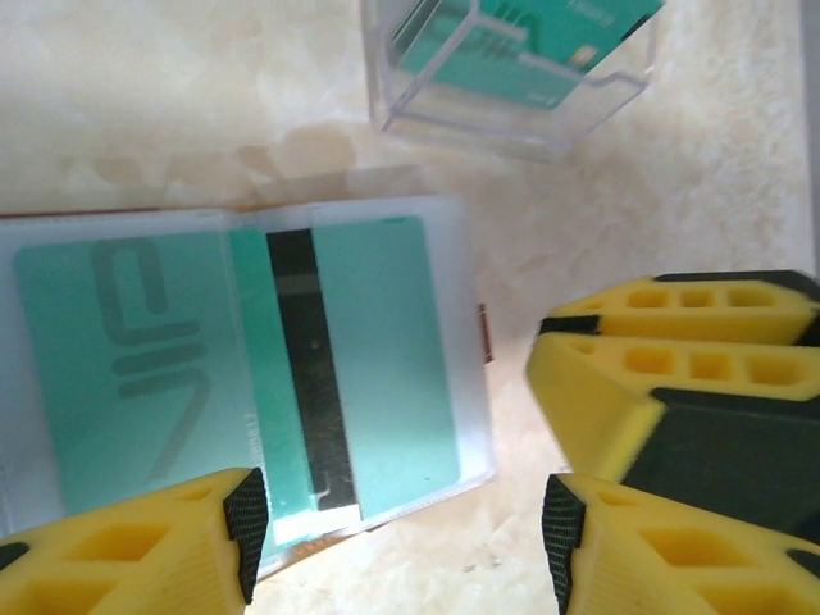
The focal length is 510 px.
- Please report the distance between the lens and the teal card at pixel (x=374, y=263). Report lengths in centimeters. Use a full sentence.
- The depth of the teal card at pixel (x=374, y=263) is 15.0 cm.
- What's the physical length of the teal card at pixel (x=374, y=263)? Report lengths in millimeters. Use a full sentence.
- In real life, the teal card at pixel (x=374, y=263) is about 87 mm long.
